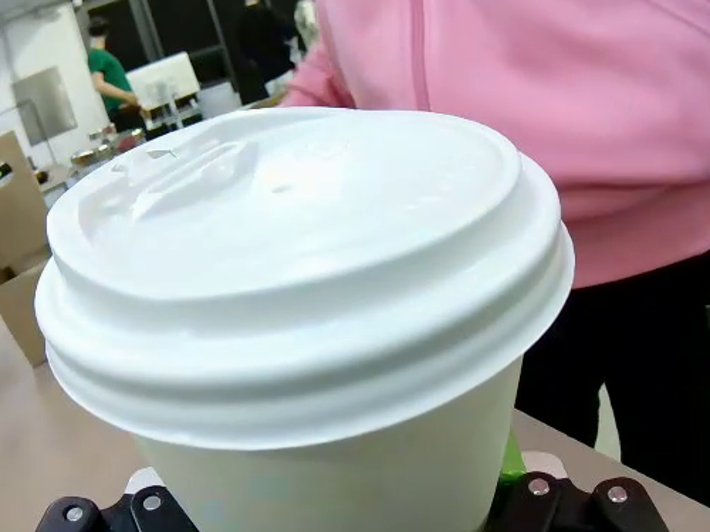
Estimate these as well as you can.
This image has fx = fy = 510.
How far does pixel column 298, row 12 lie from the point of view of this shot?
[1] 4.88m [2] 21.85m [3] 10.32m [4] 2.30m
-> 1
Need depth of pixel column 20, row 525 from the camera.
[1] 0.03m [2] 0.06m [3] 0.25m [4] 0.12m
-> 3
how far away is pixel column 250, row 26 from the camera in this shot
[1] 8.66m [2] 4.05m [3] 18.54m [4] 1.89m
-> 2
